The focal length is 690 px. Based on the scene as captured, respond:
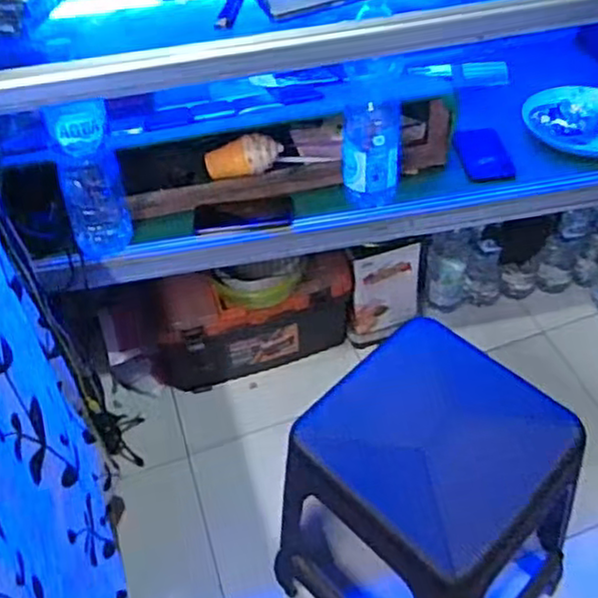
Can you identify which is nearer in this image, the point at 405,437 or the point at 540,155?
the point at 405,437

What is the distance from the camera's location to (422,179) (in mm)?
1200

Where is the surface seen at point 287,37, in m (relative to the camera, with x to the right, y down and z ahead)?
(-0.015, -0.358, 0.909)

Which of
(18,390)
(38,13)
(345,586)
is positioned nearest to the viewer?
(18,390)

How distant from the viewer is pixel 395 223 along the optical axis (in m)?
1.145

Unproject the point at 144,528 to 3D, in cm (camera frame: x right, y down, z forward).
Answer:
(-28.7, 41.9, 131.7)

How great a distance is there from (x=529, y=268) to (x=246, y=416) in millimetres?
703

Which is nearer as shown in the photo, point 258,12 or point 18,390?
point 18,390

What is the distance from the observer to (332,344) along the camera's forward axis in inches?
60.20

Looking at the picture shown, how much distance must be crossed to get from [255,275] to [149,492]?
464 millimetres

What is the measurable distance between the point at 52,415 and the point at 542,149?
942mm

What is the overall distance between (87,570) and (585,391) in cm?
107.7

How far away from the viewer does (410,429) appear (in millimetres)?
888

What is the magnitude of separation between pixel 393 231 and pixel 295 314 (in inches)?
12.72

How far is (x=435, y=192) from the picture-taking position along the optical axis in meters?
1.200

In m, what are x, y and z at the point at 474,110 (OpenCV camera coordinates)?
(0.346, -0.377, 1.333)

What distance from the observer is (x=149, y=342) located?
136.5 cm

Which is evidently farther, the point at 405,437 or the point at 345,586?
the point at 345,586

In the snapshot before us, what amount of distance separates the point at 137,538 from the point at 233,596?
0.208 m

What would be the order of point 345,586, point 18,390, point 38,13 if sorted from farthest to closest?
point 345,586 > point 38,13 > point 18,390

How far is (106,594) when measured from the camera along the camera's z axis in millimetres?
963

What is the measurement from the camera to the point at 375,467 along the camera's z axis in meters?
0.858

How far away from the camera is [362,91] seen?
3.407 feet
